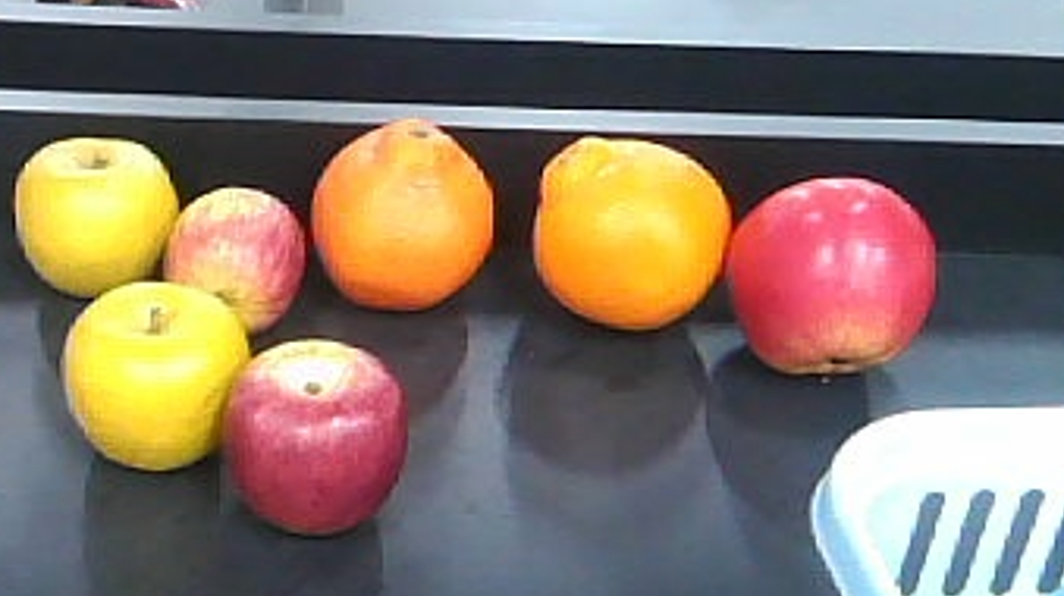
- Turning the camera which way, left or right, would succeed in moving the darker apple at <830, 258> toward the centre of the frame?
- Right.
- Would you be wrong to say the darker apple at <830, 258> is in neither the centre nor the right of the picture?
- Yes.
